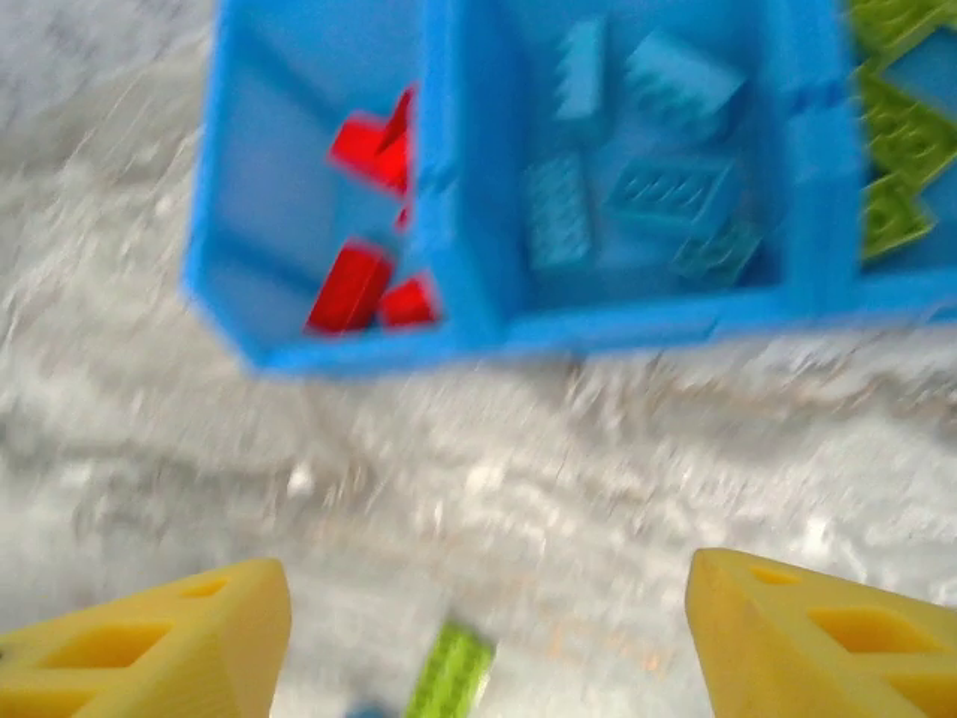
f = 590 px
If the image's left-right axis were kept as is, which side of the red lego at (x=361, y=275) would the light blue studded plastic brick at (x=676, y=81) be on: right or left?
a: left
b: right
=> b
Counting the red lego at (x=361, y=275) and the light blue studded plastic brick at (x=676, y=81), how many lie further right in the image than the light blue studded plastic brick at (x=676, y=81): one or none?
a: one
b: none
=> b
